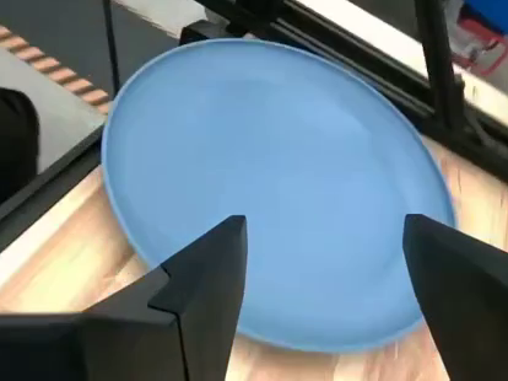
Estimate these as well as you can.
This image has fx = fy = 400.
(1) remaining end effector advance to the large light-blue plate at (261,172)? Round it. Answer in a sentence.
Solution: Depth-wise, along the approach, the large light-blue plate at (261,172) lies in front of the fingers by 0.17 m.
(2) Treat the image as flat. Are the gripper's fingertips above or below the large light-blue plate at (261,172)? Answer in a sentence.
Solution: The gripper's fingertips appear below the large light-blue plate at (261,172) in the image.
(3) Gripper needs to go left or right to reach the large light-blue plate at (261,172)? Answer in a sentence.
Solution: Compared with the jaws, the large light-blue plate at (261,172) is off to the left.
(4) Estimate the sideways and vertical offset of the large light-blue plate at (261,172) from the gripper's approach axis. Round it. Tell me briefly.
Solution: You'd move 0.03 m to the left and 0.05 m down.
